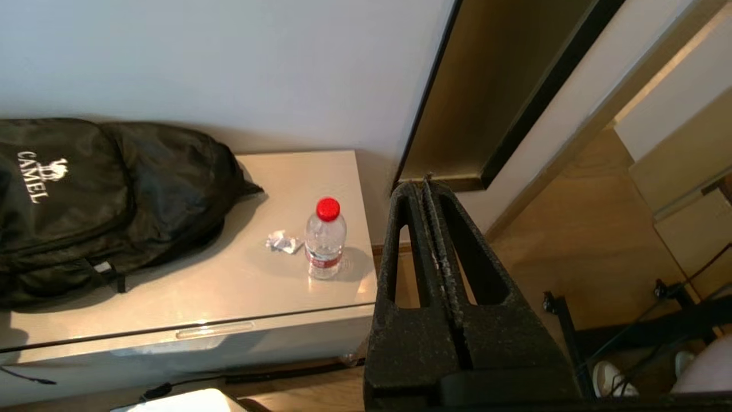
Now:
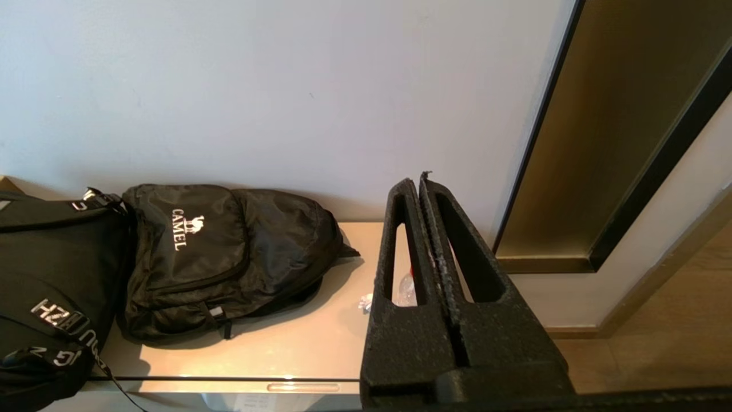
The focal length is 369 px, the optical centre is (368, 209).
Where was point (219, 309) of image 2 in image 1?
[106, 264]
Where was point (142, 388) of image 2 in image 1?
[21, 358]
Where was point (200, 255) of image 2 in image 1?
[69, 206]
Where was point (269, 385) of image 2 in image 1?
[177, 333]
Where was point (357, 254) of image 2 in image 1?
[260, 190]
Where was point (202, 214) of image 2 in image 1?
[63, 156]
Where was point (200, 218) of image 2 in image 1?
[61, 162]
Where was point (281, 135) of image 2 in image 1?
[155, 58]
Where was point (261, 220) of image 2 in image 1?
[144, 159]
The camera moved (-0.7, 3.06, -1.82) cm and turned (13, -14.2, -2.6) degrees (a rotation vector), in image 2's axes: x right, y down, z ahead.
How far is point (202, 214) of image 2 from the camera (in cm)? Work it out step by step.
Match in image 1: (63, 156)
Lens distortion: small
Without the rotation = (63, 156) rotated by (-13, 14.2, 2.6) degrees = (195, 232)
Disparity in y = 232 - 214 = 18 px
Pixels from centre = 232 - 209 = 23 px
Depth = (focal length * move down - pixels from centre * move ahead) / disparity = (369 * 3.06 - 23 * (-1.82)) / 18 = (1129.14 - (-41.86)) / 18 = 1171 / 18 = 65.1 cm
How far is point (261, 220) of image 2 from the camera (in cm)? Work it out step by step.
Match in image 1: (144, 159)
Lens distortion: small
Without the rotation = (144, 159) rotated by (-13, 14.2, 2.6) degrees = (256, 237)
Disparity in y = 237 - 220 = 17 px
Pixels from centre = 237 - 209 = 28 px
Depth = (focal length * move down - pixels from centre * move ahead) / disparity = (369 * 3.06 - 28 * (-1.82)) / 17 = (1129.14 - (-50.96)) / 17 = 1180.1 / 17 = 69.4 cm
